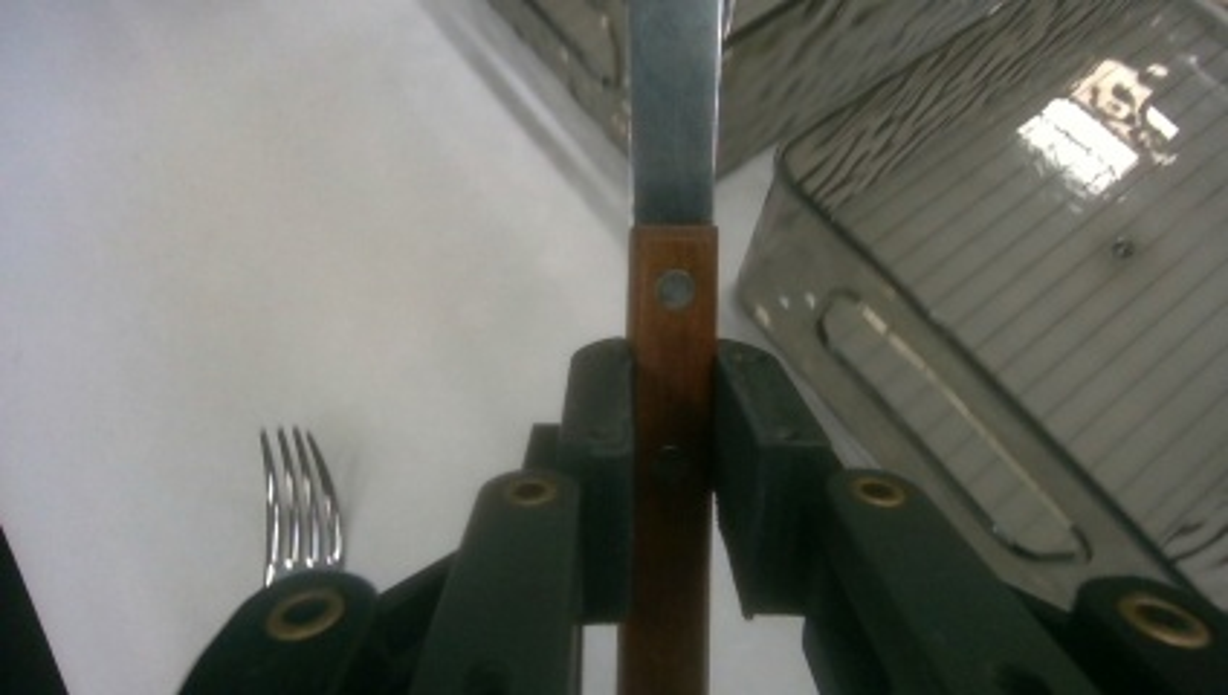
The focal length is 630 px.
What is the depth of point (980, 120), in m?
0.248
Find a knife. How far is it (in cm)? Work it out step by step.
Pixel: (667, 412)
Edge pixels: (632, 346), (713, 348)
Apparent span = √((713 − 632)² + (348 − 346)²) = 81 px
Physical span ≈ 1.1 cm
Depth = focal length × physical span / apparent span = 630 × 1.1 / 81 = 8.6 cm
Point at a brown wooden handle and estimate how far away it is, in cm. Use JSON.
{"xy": [670, 302], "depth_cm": 8.5}
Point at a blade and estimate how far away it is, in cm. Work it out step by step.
Pixel: (661, 209)
Edge pixels: (632, 112), (716, 112)
Apparent span = 716 − 632 = 84 px
Physical span ≈ 1.1 cm
Depth = focal length × physical span / apparent span = 630 × 1.1 / 84 = 8.2 cm
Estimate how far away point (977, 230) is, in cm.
23.3
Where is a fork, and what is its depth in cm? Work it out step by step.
Pixel: (305, 545)
Edge pixels: (269, 506), (338, 505)
Apparent span = √((338 − 269)² + (506 − 505)²) = 69 px
Physical span ≈ 2.3 cm
Depth = focal length × physical span / apparent span = 630 × 2.3 / 69 = 21.0 cm
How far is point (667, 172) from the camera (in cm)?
8.5
